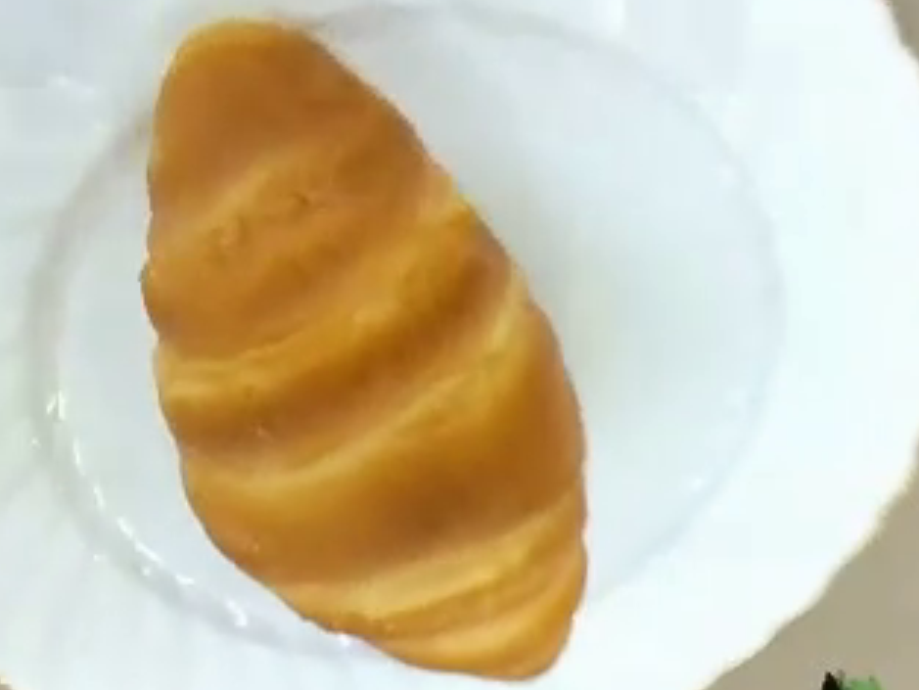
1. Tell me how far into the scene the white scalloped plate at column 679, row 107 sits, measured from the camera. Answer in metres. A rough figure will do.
Around 0.17 m.
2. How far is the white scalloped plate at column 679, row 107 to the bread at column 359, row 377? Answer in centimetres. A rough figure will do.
Around 7 cm.
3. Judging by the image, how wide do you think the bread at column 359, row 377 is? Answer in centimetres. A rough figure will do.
Around 6 cm.
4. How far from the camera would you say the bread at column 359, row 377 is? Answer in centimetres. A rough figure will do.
Around 16 cm.
